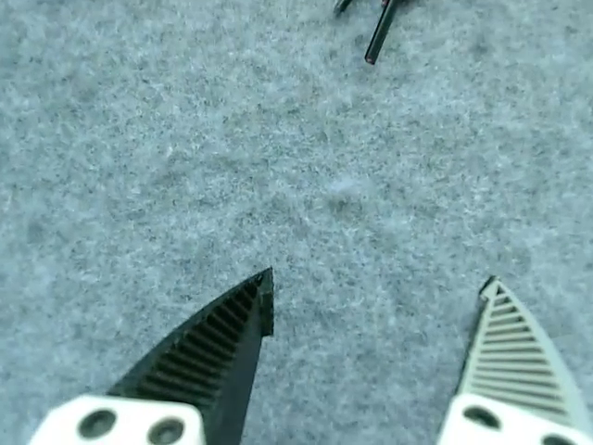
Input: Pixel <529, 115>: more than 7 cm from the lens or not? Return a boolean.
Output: true
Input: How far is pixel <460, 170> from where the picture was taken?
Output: Pixel <460, 170> has a depth from the camera of 14 cm.
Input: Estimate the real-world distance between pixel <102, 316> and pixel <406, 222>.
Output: The Euclidean distance from pixel <102, 316> to pixel <406, 222> measures 11 cm.
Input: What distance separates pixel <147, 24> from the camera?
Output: Pixel <147, 24> lies at roughly 14 cm from the camera.
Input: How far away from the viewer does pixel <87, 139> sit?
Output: The estimated depth of pixel <87, 139> from the camera is 14 cm.
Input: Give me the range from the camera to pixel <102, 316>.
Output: Pixel <102, 316> is at a depth of 14 cm.
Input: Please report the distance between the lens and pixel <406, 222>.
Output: Pixel <406, 222> lies at roughly 14 cm from the camera.
